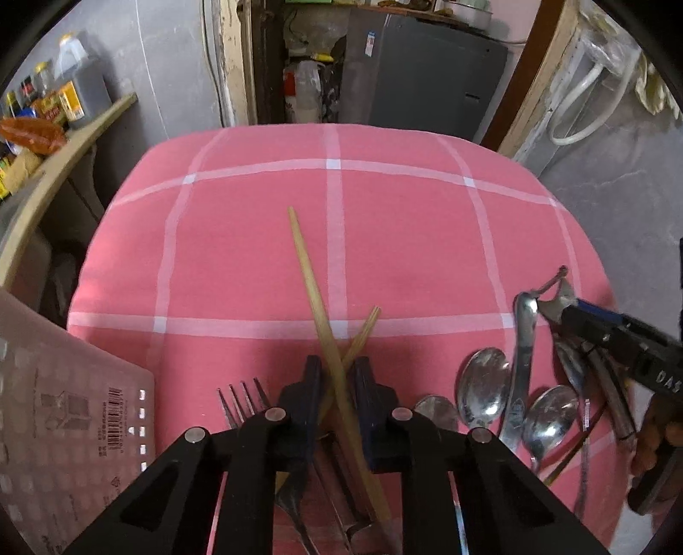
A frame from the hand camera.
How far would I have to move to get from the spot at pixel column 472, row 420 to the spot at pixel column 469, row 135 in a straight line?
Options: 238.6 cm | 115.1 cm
115.1 cm
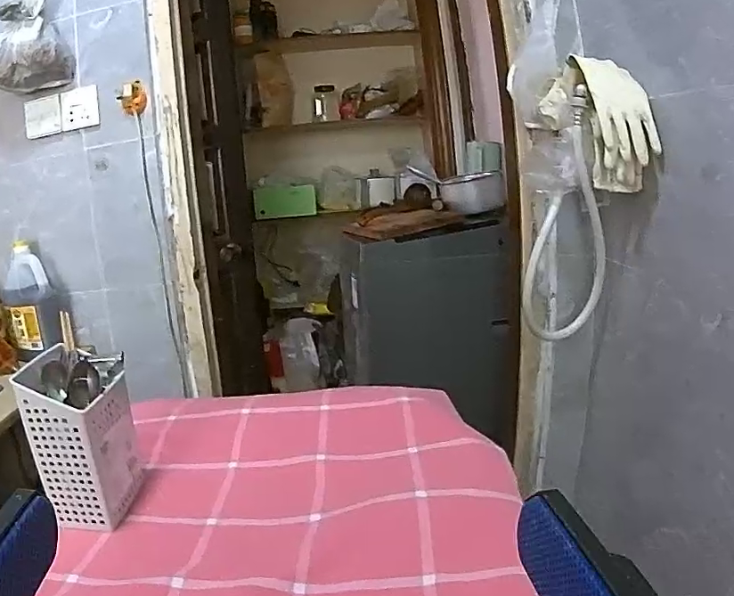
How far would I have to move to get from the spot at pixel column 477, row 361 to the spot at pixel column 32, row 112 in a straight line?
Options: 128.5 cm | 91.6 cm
128.5 cm
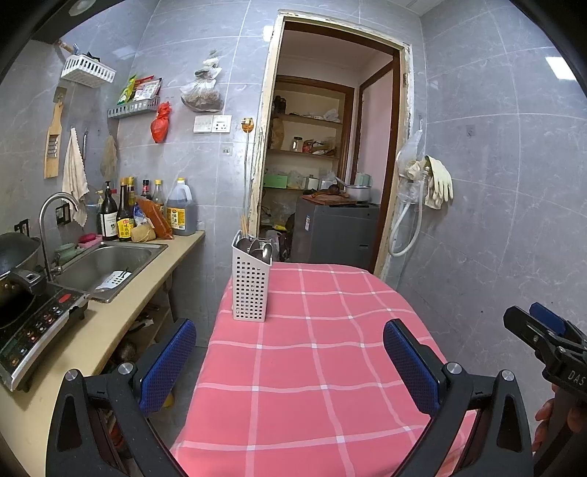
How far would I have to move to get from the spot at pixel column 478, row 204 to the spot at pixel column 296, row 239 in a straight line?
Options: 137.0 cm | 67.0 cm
137.0 cm
